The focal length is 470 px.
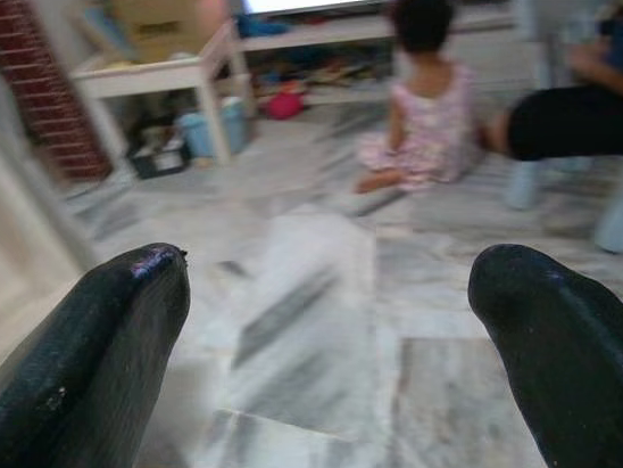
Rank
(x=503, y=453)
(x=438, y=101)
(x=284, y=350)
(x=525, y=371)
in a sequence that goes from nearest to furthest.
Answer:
(x=525, y=371) → (x=503, y=453) → (x=284, y=350) → (x=438, y=101)

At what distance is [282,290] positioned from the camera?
3.856ft

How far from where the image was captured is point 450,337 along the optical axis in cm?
100.1

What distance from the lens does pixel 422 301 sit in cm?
108.7

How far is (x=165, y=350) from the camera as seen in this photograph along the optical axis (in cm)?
9.1

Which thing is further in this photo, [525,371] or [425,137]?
[425,137]

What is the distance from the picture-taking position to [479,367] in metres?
0.939

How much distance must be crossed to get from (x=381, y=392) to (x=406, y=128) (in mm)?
792

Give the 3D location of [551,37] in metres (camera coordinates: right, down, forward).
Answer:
(0.545, -0.446, 1.057)

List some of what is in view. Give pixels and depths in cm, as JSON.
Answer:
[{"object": "marble floor", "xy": [316, 346], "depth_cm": 103.0}, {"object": "pale chair", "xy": [622, 196], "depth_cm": 103.9}]

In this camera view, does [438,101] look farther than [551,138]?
Yes

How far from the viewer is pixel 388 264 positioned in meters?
1.196

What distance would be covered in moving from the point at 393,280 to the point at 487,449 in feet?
1.444

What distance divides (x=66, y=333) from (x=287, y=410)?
0.925 metres

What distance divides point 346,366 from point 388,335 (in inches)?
4.73

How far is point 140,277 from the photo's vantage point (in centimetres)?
7.7

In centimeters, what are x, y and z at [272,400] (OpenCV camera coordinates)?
(-8.1, 34.2, 94.4)

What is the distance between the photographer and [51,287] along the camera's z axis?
2.464 ft
